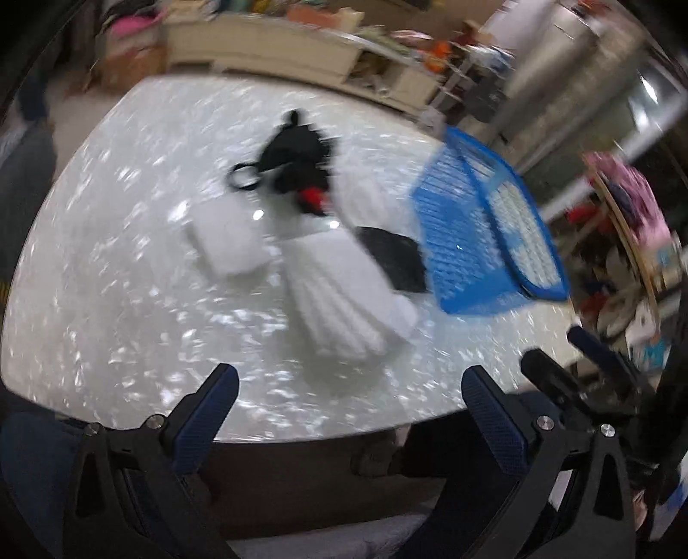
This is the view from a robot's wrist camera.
[INFO] depth to the spot at 324,210: 266 millimeters
[INFO] camera proximity the black plush toy at 296,159 vs the black cloth square at 398,258: The black plush toy
[INFO] direct distance the spot at 517,464–the black cloth square at 398,258: 286 millimeters
